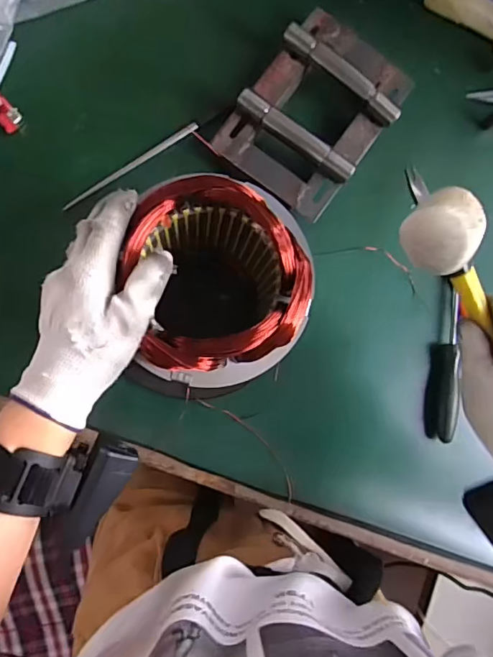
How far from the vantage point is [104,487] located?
311 millimetres

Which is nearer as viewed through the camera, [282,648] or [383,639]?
[282,648]

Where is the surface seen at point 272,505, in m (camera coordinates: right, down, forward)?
(0.026, 0.181, 0.491)

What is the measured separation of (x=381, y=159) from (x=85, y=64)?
34.0cm

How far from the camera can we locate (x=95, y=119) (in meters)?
0.527

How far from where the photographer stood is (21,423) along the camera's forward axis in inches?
10.87

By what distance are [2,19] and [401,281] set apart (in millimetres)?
491

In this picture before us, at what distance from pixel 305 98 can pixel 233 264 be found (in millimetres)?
208

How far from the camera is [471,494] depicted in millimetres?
371

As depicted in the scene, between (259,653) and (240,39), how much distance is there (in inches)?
23.49

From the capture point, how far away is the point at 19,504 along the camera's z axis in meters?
0.266

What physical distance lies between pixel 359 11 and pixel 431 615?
2.596ft

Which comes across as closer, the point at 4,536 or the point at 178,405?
the point at 4,536

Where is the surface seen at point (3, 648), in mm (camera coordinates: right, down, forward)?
(-352, 465, 699)

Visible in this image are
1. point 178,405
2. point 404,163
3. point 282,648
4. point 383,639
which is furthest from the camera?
point 404,163

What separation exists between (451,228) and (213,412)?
29.0 cm

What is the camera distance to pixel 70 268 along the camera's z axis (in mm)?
298

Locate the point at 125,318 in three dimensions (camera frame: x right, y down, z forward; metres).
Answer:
(-0.073, -0.006, 0.289)

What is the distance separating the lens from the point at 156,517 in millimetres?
533

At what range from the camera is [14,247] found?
0.502 meters

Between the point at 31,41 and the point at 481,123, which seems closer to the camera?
the point at 31,41

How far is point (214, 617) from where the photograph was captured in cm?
26.2

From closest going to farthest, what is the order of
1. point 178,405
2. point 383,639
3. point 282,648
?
1. point 282,648
2. point 383,639
3. point 178,405
